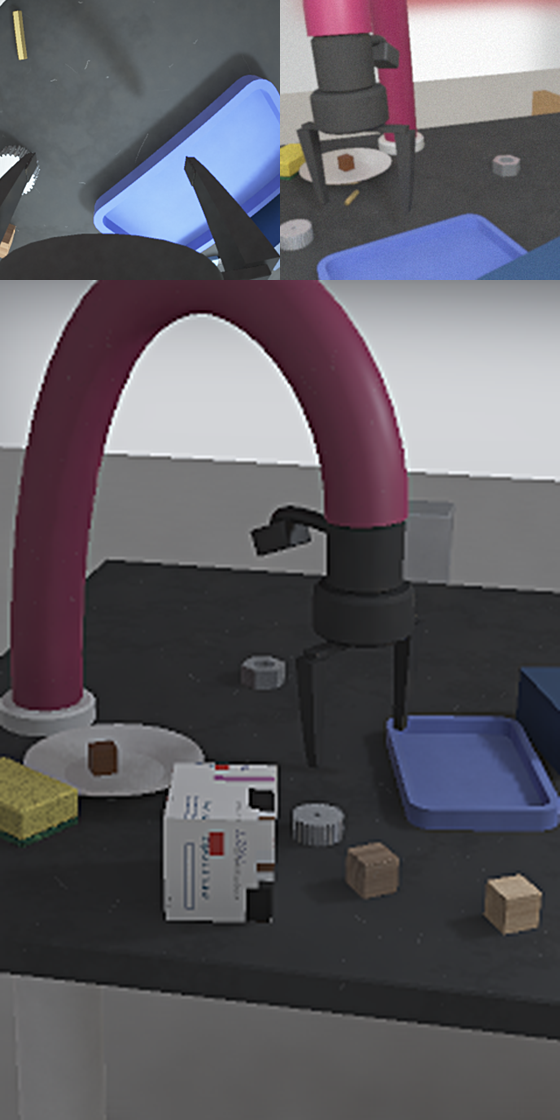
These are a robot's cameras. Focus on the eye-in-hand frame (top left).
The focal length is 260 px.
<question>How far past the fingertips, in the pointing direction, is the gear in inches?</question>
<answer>0.8 inches or so.</answer>
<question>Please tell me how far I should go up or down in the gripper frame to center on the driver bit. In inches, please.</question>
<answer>It's 3.3 inches up.</answer>
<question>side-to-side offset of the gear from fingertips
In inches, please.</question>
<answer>3.3 inches to the left or so.</answer>
